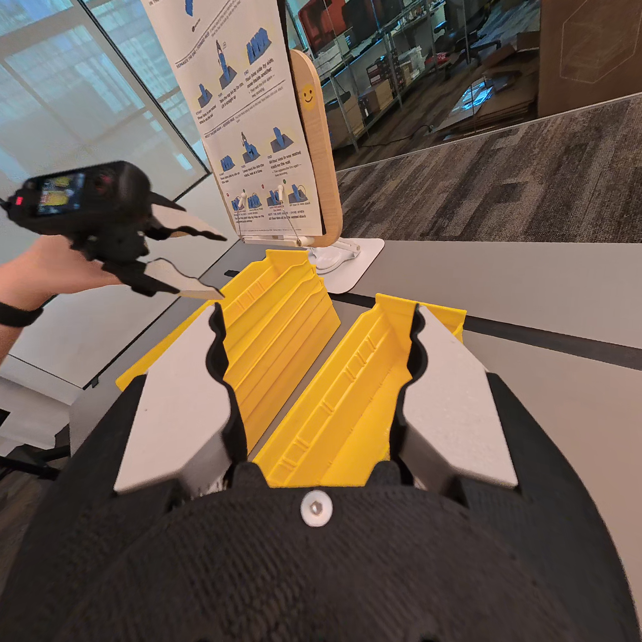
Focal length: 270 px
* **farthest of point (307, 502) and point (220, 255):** Point (220, 255)
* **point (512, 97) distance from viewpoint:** 2.1 metres
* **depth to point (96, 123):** 2.3 metres
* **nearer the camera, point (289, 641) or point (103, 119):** Point (289, 641)
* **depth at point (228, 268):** 0.9 metres
